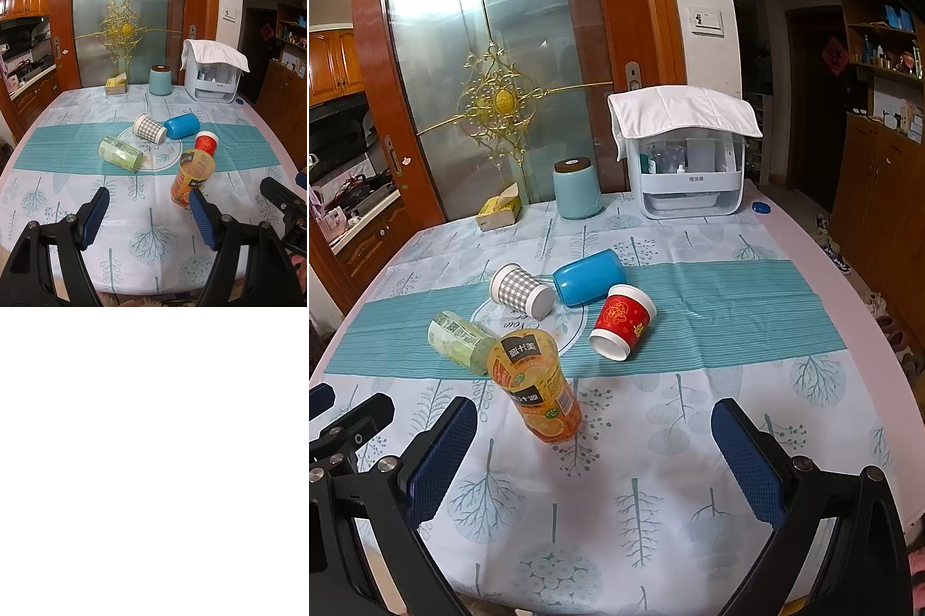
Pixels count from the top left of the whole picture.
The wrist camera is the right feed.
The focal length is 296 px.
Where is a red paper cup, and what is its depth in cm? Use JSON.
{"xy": [623, 321], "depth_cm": 42.9}
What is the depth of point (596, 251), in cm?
69.3
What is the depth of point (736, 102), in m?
0.53
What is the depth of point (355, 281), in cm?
148.4
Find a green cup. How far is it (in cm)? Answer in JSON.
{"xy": [459, 342], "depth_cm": 44.4}
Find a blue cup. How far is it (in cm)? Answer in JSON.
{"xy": [589, 276], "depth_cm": 52.9}
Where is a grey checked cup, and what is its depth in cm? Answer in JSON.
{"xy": [520, 293], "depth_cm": 51.3}
